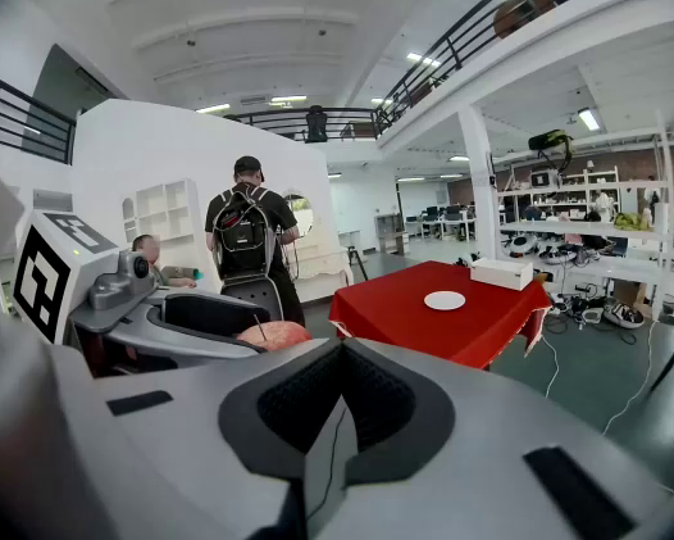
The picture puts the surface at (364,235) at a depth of 5.38 m.
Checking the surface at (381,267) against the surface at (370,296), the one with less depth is the surface at (370,296).
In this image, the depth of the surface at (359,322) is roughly 0.79 m.
